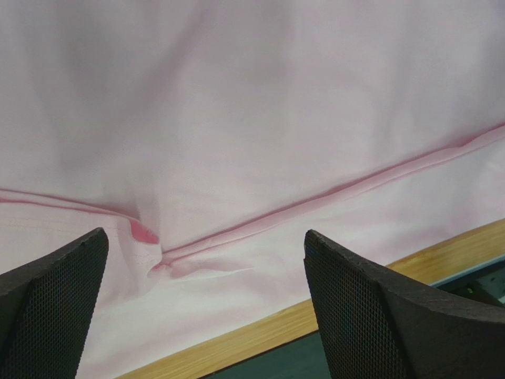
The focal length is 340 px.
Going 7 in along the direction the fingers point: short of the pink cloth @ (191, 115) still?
No.
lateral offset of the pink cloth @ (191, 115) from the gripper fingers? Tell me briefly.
Should be 0.4 in to the left.
